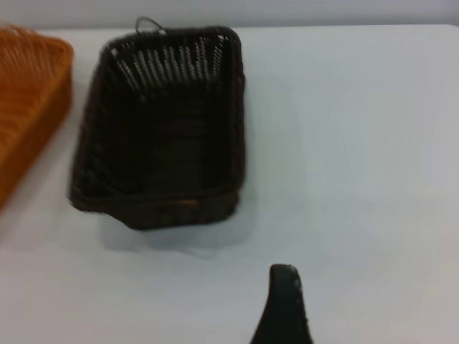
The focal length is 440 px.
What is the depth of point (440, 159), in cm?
56.4
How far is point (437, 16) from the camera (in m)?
0.733
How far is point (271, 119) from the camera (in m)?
0.627
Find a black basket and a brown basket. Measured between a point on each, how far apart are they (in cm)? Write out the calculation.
Black basket: at (160, 159), depth ≈ 59.4 cm
Brown basket: at (36, 61), depth ≈ 66.5 cm
Gap across the image ≈ 24.8 cm
Depth gap = 66.5 - 59.4 = 7.1 cm
Total distance = √(gap across the image² + depth gap²) = √(24.8² + 7.1²) = 25.8 cm
